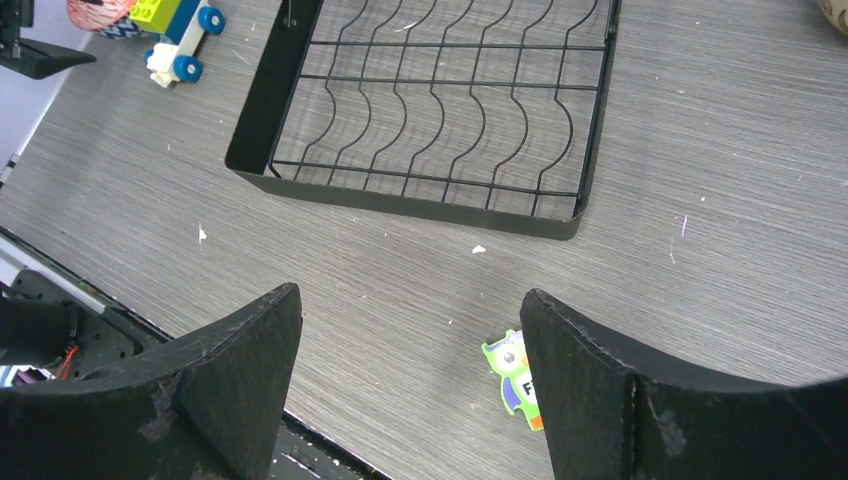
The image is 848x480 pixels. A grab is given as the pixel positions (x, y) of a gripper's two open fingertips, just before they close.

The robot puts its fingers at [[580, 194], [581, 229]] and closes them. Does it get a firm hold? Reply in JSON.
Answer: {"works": false, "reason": "off_balance"}

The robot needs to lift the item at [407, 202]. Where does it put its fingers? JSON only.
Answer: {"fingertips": [[396, 223], [403, 193]]}

